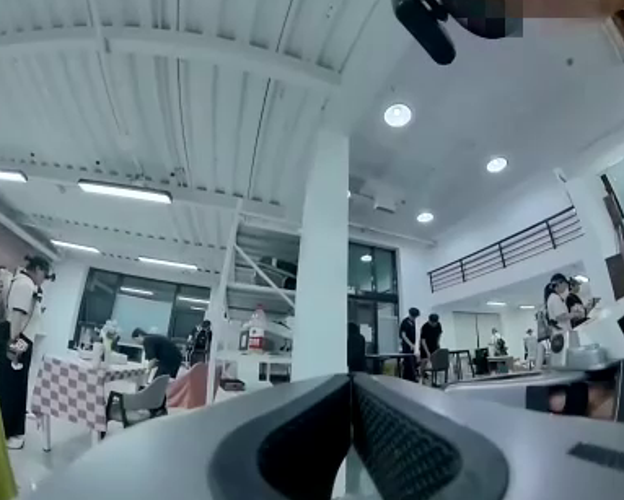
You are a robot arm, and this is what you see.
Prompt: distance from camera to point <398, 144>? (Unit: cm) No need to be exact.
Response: 494 centimetres

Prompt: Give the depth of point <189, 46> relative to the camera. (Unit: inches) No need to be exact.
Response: 50 inches

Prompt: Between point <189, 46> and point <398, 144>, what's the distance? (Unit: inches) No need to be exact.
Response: 183 inches

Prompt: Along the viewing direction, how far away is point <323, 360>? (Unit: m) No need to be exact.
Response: 1.22 metres

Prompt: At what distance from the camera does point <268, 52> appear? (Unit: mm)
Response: 1432 millimetres

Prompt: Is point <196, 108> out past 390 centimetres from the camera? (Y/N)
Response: N

